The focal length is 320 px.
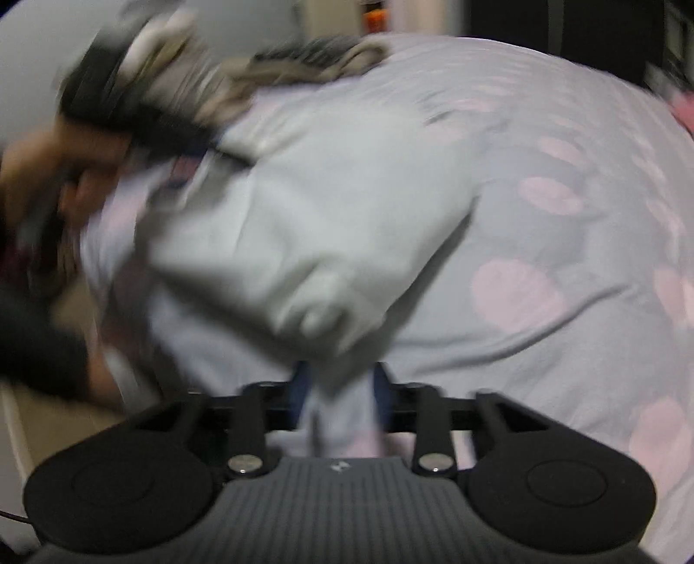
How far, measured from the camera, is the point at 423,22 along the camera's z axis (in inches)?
101.81

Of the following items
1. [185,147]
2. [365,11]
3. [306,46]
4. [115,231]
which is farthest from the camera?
[365,11]

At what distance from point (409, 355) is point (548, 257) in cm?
15.2

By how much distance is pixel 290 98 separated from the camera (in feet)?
1.896

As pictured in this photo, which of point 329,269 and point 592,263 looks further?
point 592,263

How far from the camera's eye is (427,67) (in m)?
0.680

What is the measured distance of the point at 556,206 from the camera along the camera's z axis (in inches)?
10.81

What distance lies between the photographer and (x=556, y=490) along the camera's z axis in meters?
0.042

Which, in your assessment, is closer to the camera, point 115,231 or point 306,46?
point 115,231

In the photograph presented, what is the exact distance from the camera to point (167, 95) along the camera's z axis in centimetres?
40.6

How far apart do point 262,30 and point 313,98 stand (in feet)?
5.639

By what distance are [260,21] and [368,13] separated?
1181 mm

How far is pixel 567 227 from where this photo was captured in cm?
25.4

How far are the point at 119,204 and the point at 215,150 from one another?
318 millimetres

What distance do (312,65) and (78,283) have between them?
136.6 centimetres

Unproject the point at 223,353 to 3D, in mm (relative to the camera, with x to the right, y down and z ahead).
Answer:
(-88, 46, 229)

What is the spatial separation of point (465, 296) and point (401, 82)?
582 mm

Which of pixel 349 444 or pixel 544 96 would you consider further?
pixel 544 96

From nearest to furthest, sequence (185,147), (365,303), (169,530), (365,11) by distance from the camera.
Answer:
(169,530) → (365,303) → (185,147) → (365,11)

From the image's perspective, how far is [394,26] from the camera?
2.807m

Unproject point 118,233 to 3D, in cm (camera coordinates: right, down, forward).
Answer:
(-30.8, -8.1, 37.0)

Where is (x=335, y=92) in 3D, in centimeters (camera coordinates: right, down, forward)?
(-1.2, -39.7, 56.3)

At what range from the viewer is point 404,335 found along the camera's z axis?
8.33 inches
